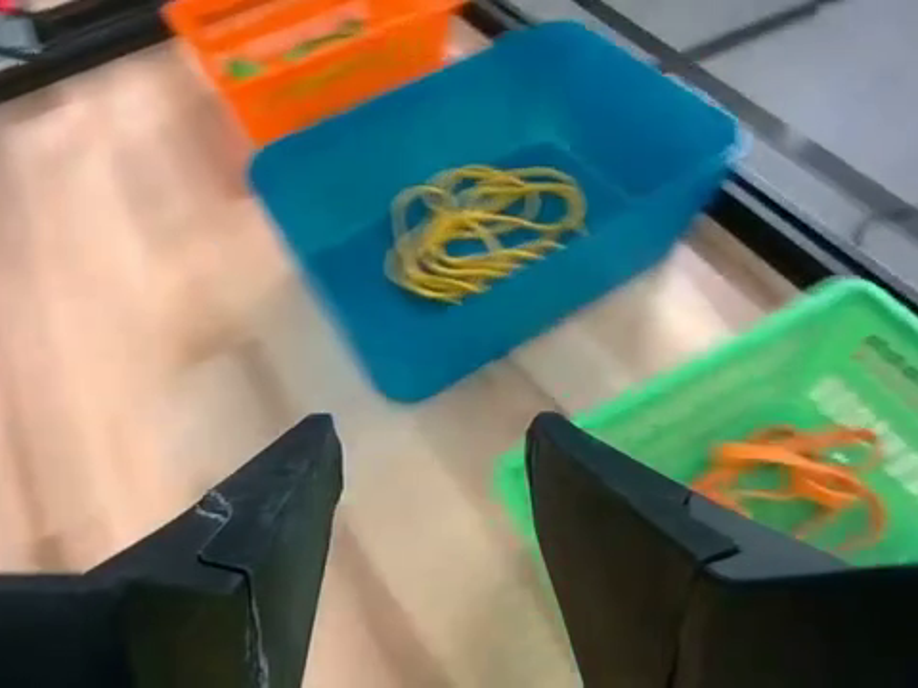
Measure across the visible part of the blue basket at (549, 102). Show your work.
Actual size ≈ 13.3 cm
Edge pixels: (446, 69), (581, 307)
Size in the image = √((581 − 446)² + (307 − 69)²) = 274 px
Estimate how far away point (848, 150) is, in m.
1.480
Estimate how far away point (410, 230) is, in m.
0.327
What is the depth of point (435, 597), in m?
0.226
